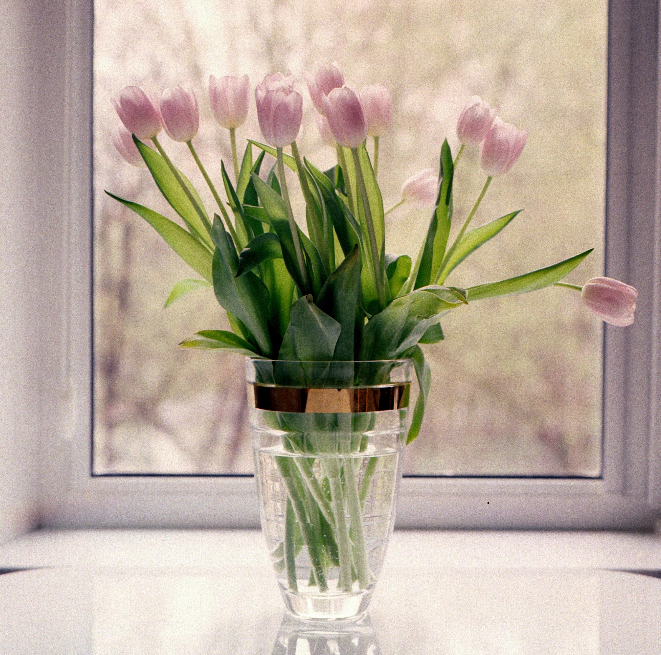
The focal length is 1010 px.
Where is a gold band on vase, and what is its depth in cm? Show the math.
Location: (329, 399)
Endpoints: (248, 399), (407, 398)
Apparent size = sqrt((407 - 248)^2 + (399 - 398)^2) = 159 px
Real size ≈ 13.4 cm
Distance = focal length * real size / apparent size = 1010 * 13.4 / 159 = 85.1 cm
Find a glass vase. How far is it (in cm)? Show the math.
Location: (327, 474)
Endpoints: (327, 616), (329, 363)
Apparent size = sqrt((329 - 327)^2 + (616 - 363)^2) = 253 px
Real size ≈ 21.8 cm
Distance = focal length * real size / apparent size = 1010 * 21.8 / 253 = 87.0 cm
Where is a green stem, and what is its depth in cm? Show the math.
Location: (371, 231)
Endpoints: (355, 148), (384, 307)
Apparent size = sqrt((384 - 355)^2 + (307 - 148)^2) = 162 px
Real size ≈ 13.9 cm
Distance = focal length * real size / apparent size = 1010 * 13.9 / 162 = 86.7 cm
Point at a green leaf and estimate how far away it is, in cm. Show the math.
Location: (437, 224)
Endpoints: (425, 285), (447, 140)
Apparent size = sqrt((447 - 425)^2 + (285 - 140)^2) = 147 px
Real size ≈ 13.1 cm
Distance = focal length * real size / apparent size = 1010 * 13.1 / 147 = 90.0 cm
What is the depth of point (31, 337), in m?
1.157
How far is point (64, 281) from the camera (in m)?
1.177
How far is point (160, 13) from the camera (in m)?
1.196
